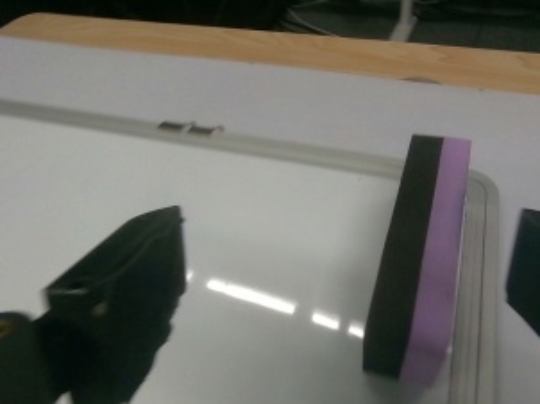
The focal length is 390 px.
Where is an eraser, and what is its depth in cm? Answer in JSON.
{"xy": [421, 261], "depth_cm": 14.6}
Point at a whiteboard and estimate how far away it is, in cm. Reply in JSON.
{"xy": [63, 188], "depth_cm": 26.2}
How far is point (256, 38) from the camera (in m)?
0.43
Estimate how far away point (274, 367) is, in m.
0.18
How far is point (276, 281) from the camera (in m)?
0.20
